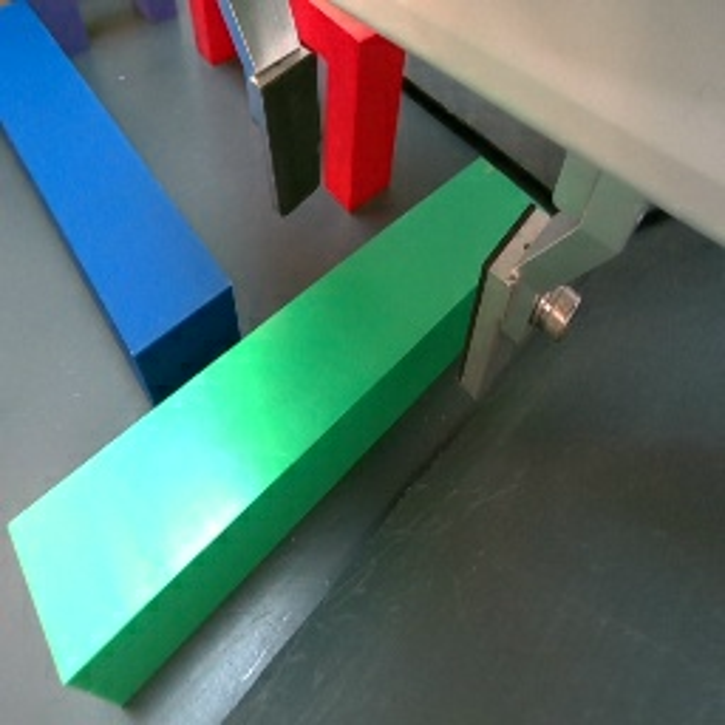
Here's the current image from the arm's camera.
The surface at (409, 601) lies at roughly 12 centimetres from the camera.
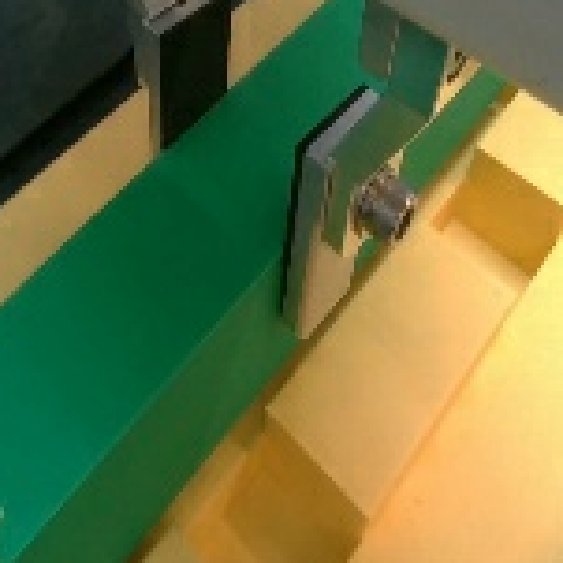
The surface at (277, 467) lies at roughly 16 centimetres from the camera.
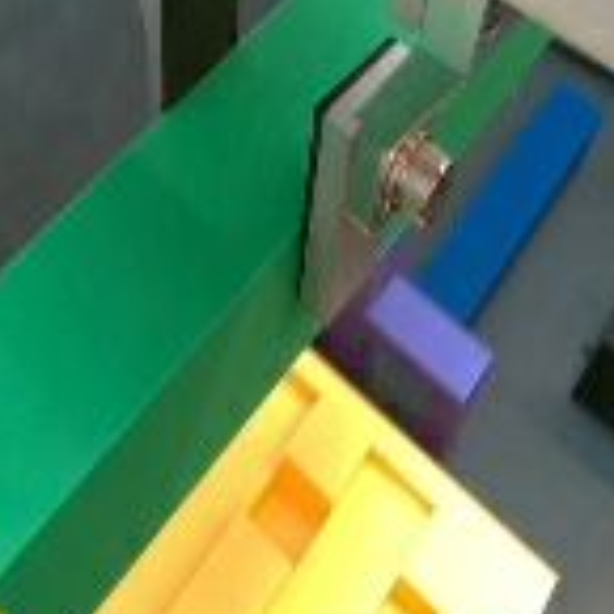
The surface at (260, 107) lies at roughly 14 centimetres from the camera.
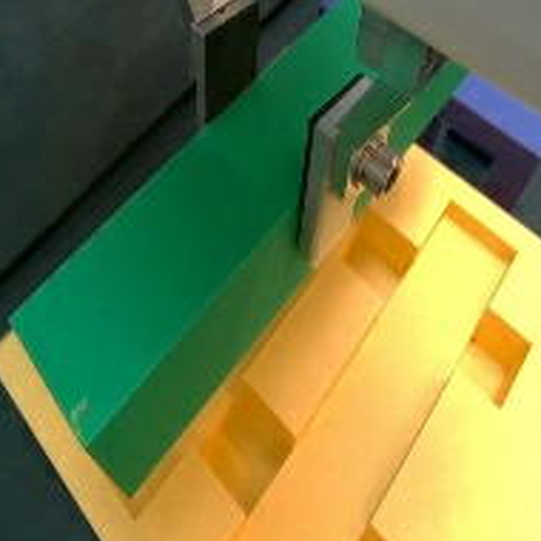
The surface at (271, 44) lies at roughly 39 centimetres from the camera.
